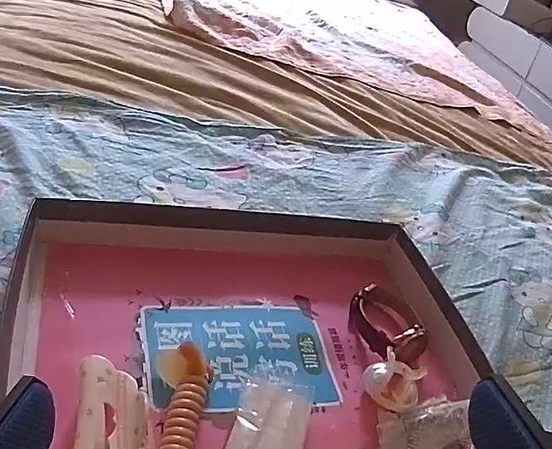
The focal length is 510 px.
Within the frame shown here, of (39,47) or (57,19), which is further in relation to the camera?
(57,19)

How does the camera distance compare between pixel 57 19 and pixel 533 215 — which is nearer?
pixel 533 215

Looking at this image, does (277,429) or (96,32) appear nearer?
(277,429)

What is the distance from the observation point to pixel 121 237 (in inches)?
14.45

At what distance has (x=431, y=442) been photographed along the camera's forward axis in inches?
11.28

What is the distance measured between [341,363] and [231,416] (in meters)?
0.09

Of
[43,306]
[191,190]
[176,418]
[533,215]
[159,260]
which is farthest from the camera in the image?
[533,215]

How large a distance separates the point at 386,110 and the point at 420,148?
119 millimetres

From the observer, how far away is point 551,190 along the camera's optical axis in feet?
2.29

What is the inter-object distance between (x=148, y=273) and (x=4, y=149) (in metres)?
0.21

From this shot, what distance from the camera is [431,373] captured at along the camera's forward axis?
13.83 inches

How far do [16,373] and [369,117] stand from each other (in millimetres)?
596

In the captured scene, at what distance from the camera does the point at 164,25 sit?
82.9 cm

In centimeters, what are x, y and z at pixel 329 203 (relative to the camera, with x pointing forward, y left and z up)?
(50.2, -5.3, 2.1)

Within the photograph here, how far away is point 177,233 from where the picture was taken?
38.1cm

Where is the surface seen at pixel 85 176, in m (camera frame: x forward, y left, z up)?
(0.429, 0.168, 0.044)

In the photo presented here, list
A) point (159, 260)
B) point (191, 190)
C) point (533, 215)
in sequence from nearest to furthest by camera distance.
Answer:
point (159, 260)
point (191, 190)
point (533, 215)

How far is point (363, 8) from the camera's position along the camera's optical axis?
1435 mm

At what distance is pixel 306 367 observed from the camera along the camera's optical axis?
0.33m

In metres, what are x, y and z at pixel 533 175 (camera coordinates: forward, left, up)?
(0.730, -0.405, 0.080)

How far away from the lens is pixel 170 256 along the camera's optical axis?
37.8 centimetres

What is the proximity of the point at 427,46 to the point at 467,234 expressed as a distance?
89.8 cm

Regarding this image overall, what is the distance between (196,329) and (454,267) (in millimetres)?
267
